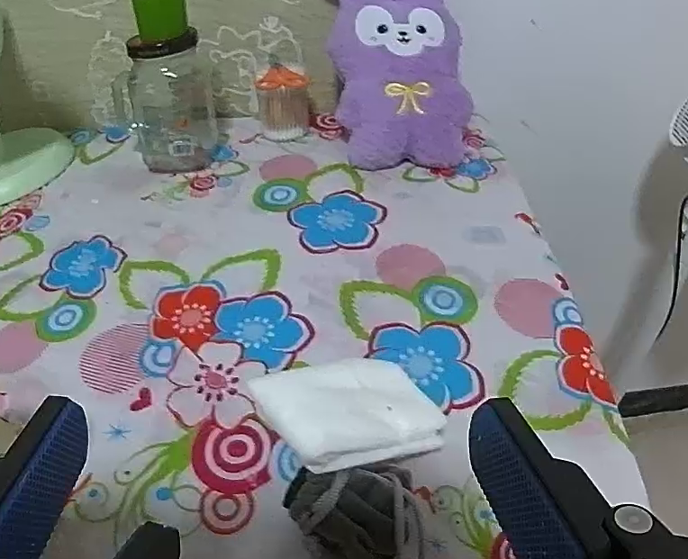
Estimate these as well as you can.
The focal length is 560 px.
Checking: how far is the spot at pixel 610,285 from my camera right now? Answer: around 86.7 cm
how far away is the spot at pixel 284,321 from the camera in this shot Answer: around 38.6 cm
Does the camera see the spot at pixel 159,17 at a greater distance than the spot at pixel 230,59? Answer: no
